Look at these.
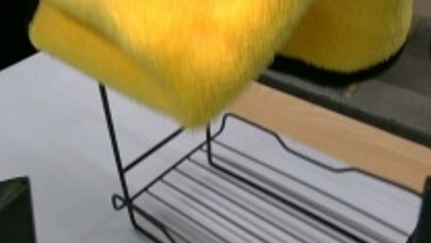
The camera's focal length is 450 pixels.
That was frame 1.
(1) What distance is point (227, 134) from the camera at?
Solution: ~19.3 in
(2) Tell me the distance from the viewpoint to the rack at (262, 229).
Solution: ~15.0 in
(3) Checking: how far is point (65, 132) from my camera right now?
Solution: ~19.7 in
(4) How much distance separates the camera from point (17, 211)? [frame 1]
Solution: ~3.1 in
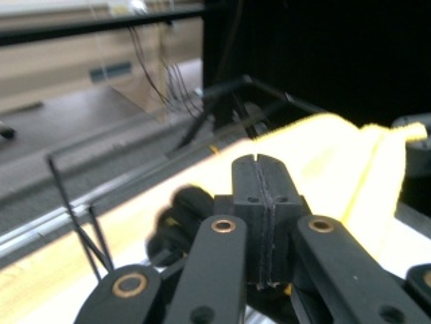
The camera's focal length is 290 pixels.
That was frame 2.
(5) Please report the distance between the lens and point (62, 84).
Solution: ~51.2 in
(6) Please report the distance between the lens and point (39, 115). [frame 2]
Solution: ~68.5 in
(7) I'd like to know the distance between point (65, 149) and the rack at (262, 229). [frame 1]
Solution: ~9.2 in
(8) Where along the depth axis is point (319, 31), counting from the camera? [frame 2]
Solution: ~48.4 in
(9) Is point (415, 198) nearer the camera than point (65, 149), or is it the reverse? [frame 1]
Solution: point (415, 198)
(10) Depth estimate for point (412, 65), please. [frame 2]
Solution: ~39.6 in
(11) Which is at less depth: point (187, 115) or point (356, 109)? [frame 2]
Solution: point (356, 109)
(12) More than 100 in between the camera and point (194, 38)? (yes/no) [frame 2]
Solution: no
